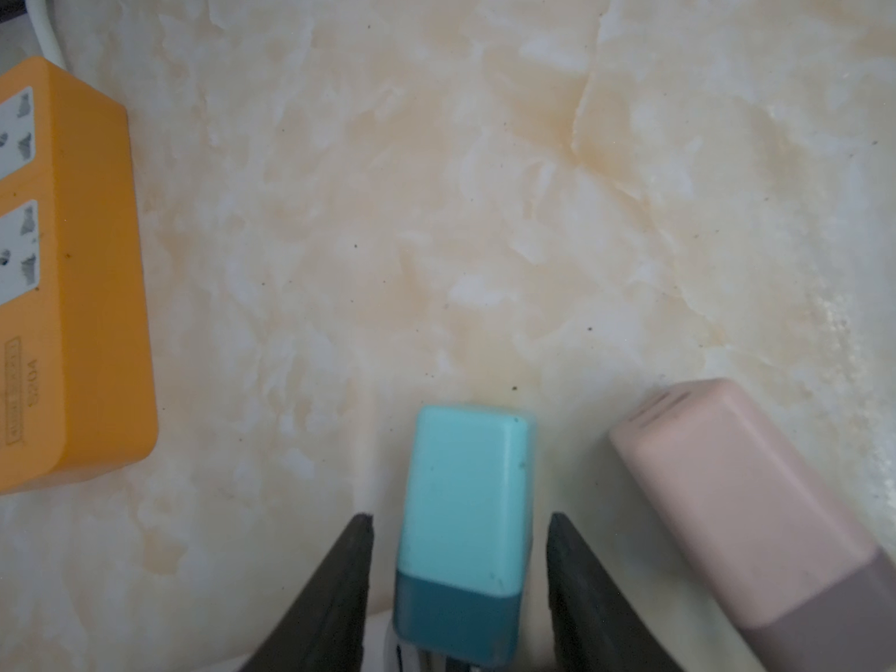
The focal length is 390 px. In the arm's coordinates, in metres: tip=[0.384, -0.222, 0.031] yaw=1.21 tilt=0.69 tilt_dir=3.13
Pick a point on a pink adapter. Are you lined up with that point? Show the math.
Pink adapter: pixel (741, 500)
Going straight down, the gripper lands at: (462, 536)
Gap right in the picture ≈ 0.055 m
Gap up in the picture ≈ 0.015 m
Picture right, in the arm's axes = (cos(yaw), sin(yaw)) = (cos(1.21), sin(1.21)) = (0.353, 0.936)
Picture up, in the arm's axes = (-sin(yaw), cos(yaw)) = (-0.936, 0.353)
Move = gap right · picture right + gap up · picture up = 0.055 · (0.353, 0.936) + 0.015 · (-0.936, 0.353) = (0.005, 0.057) m
Target = tip + move = (0.384, -0.222) + (0.005, 0.057) = (0.389, -0.165) m
Distance to move = √(0.005² + 0.057²) = 0.057 m
Lined up (within 0.02 m)? 0.057 ≥ 0.02, so no
